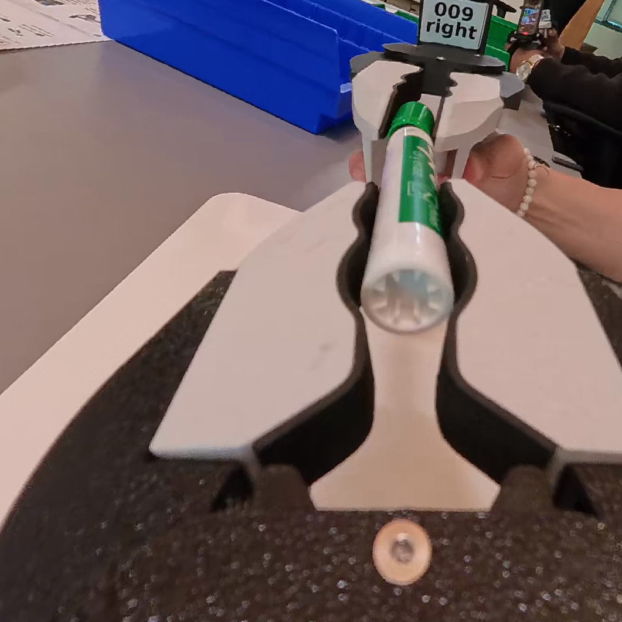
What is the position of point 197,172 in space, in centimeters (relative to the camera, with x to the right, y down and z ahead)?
(-7.7, -10.5, 35.2)

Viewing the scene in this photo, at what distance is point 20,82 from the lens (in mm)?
396

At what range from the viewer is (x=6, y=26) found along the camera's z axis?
470mm

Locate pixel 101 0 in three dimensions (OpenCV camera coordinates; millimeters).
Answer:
(-206, -320, 481)

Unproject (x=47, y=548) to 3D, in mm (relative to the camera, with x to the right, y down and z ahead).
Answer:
(-27, 25, 65)

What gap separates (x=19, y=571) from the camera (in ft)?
0.211

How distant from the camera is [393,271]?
0.291ft

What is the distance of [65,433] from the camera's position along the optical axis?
76mm

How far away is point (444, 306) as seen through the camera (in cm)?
9.0

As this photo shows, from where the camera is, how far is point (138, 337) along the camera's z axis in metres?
0.239

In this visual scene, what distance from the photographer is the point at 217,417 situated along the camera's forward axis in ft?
0.242

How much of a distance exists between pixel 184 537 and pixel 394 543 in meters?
0.022

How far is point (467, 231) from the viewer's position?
98 millimetres
